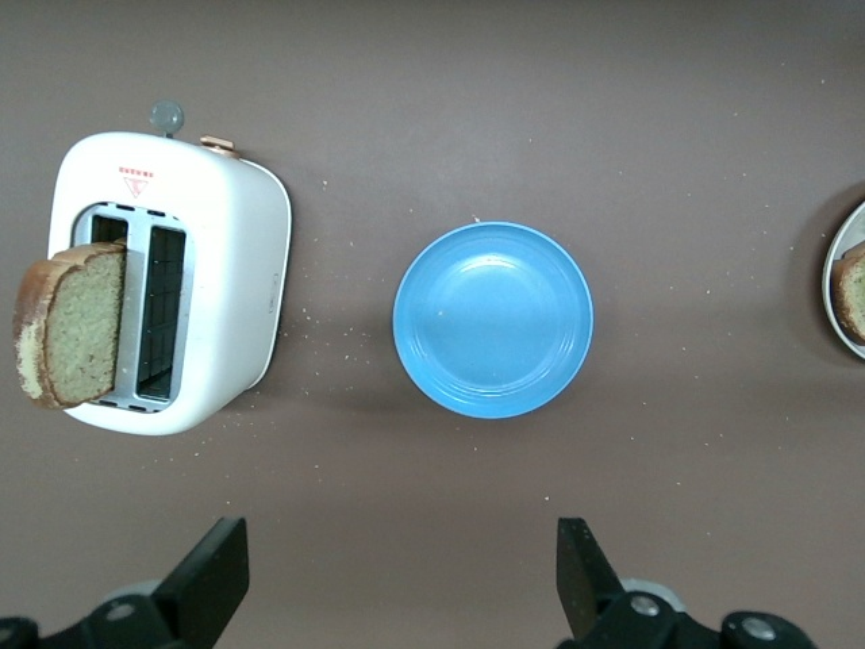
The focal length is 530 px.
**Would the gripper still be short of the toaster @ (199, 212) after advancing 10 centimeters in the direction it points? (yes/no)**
yes

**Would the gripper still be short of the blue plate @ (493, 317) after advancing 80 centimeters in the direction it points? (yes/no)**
no

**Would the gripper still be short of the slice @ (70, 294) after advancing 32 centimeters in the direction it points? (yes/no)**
no

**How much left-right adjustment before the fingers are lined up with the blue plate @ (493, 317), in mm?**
68 millimeters right

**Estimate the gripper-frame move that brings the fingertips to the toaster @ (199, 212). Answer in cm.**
15.6 centimeters left / 12.6 centimeters up / 21.2 centimeters forward

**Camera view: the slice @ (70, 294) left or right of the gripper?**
left

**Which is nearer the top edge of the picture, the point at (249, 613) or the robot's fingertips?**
the robot's fingertips

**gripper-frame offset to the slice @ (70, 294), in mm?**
218 millimeters left / 71 millimeters up / 166 millimeters forward

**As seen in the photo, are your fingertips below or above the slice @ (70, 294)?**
below

